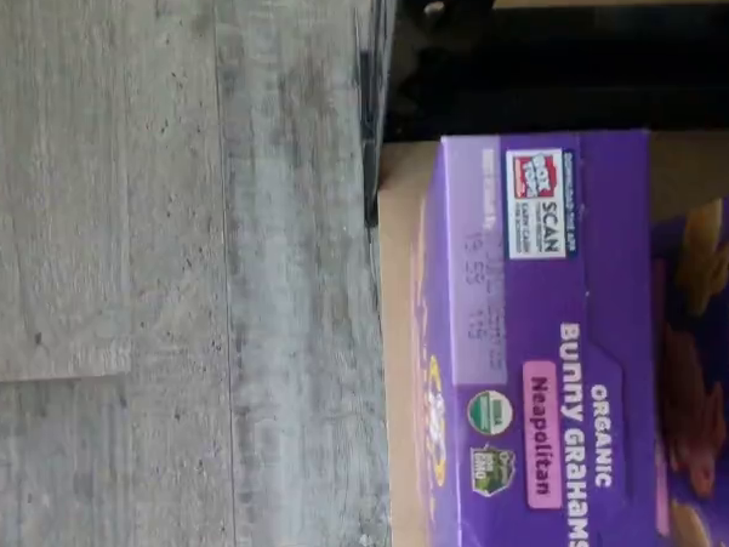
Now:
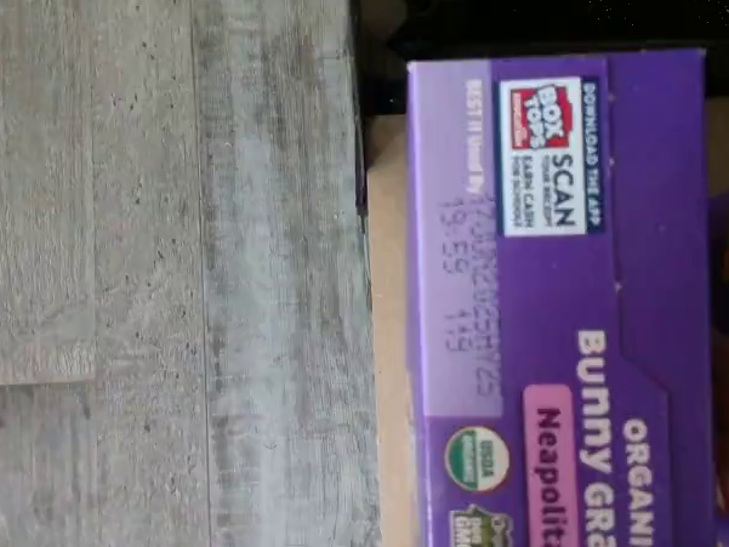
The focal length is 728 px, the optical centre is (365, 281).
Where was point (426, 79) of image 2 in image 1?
[454, 149]
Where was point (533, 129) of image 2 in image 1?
[529, 184]
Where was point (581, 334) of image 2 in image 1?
[562, 326]
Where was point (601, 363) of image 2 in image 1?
[576, 346]
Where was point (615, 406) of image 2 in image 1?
[585, 376]
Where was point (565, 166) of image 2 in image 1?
[551, 210]
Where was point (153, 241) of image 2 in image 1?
[182, 250]
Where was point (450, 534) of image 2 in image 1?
[471, 465]
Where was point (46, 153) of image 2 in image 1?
[85, 171]
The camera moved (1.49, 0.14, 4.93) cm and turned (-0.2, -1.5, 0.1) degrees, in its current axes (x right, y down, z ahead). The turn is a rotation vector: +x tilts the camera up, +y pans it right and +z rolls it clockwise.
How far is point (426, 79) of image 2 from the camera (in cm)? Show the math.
Match in image 1: (454, 149)
Lens distortion: small
Without the rotation = (454, 149) rotated by (0.2, 1.5, -0.1) degrees = (473, 146)
Shift in y = 146 − 79 = 67 px
Pixels from centre = 146 − 281 = -135 px
Depth = (focal length × move down − pixels from centre × move ahead) / shift = (728 × 0.14 − (-135) × 4.93) / 67 = (101.92 − (-665.55)) / 67 = 767.47 / 67 = 11.5 cm
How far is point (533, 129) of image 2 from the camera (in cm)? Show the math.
Match in image 1: (529, 184)
Lens distortion: small
Without the rotation = (529, 184) rotated by (0.2, 1.5, -0.1) degrees = (549, 180)
Shift in y = 180 − 129 = 51 px
Pixels from centre = 180 − 281 = -101 px
Depth = (focal length × move down − pixels from centre × move ahead) / shift = (728 × 0.14 − (-101) × 4.93) / 51 = (101.92 − (-497.93)) / 51 = 599.85 / 51 = 11.8 cm
